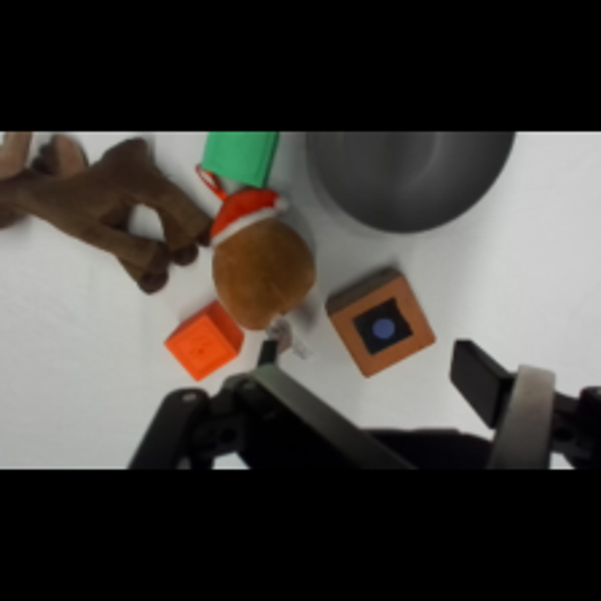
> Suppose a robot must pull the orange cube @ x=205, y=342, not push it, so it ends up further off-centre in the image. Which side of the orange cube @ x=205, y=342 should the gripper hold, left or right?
Left
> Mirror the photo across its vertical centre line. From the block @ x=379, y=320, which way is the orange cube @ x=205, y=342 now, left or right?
Right
